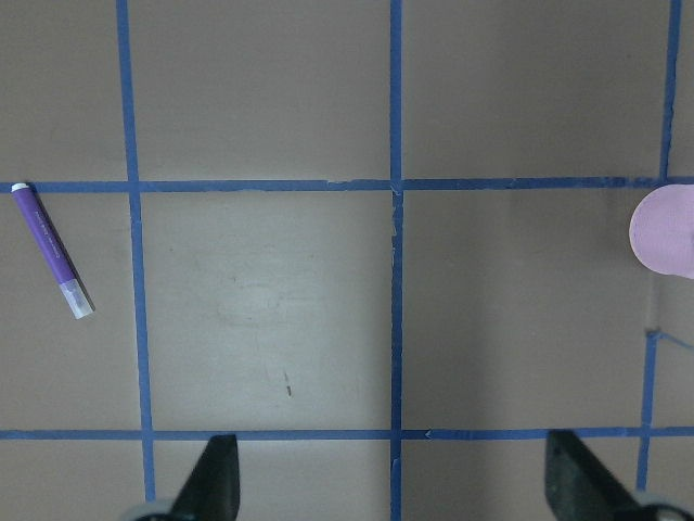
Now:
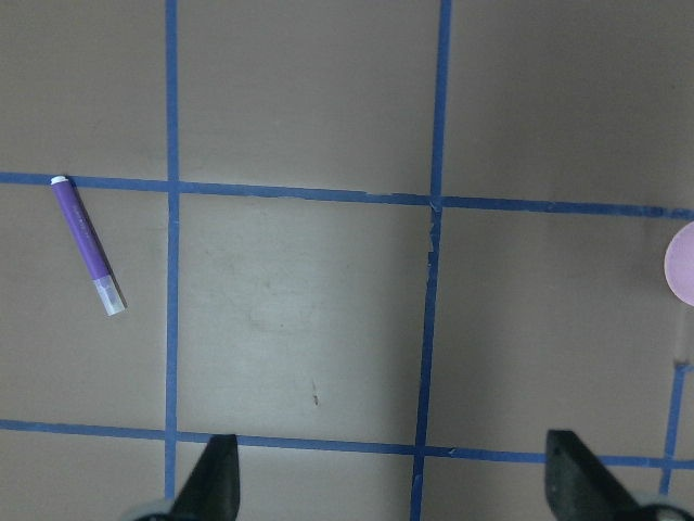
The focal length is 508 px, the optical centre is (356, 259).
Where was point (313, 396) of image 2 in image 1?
[286, 387]
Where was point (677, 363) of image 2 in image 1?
[648, 331]
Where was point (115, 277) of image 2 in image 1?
[81, 280]
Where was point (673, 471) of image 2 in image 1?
[652, 439]
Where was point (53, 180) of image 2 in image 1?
[14, 188]
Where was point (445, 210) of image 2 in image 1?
[406, 193]
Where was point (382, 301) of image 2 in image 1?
[349, 288]
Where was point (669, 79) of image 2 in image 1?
[621, 49]
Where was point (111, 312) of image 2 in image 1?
[78, 315]
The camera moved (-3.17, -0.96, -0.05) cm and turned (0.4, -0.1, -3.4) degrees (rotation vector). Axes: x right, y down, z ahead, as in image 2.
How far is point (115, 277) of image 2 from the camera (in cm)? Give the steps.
Same point in image 1: (81, 280)
Lens distortion: small
Corrected for the turn = (81, 280) rotated by (-0.4, 0.1, 3.4) degrees = (81, 267)
Disparity in x = 81 - 115 = -34 px
Pixels from centre = 81 - 356 = -275 px
Depth = (focal length * move right - pixels from centre * move ahead) / disparity = (508 * (-3.17) - (-275) * (-0.05)) / (-34) = (-1610.36 - 13.75) / (-34) = -1624.11 / (-34) = 47.8 cm
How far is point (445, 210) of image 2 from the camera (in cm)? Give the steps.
Same point in image 1: (406, 193)
Lens distortion: small
Corrected for the turn = (406, 193) rotated by (-0.4, 0.1, 3.4) degrees = (411, 200)
Disparity in x = 411 - 445 = -34 px
Pixels from centre = 411 - 356 = 55 px
Depth = (focal length * move right - pixels from centre * move ahead) / disparity = (508 * (-3.17) - 55 * (-0.05)) / (-34) = (-1610.36 - (-2.75)) / (-34) = -1607.61 / (-34) = 47.3 cm
